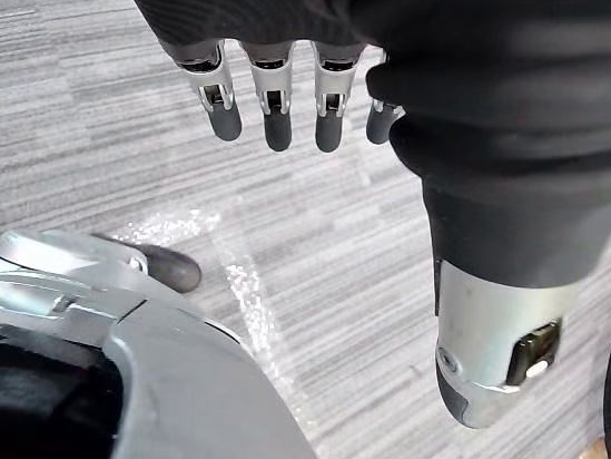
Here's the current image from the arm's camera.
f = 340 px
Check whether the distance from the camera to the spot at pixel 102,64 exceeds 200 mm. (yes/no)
Yes.
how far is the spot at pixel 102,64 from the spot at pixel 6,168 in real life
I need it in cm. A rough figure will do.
20 cm.
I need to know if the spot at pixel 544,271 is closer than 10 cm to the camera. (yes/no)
Yes.
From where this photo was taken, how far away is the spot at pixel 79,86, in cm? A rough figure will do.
49 cm.
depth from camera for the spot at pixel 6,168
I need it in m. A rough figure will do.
0.46 m.
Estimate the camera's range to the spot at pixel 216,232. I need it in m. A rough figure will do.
0.54 m.
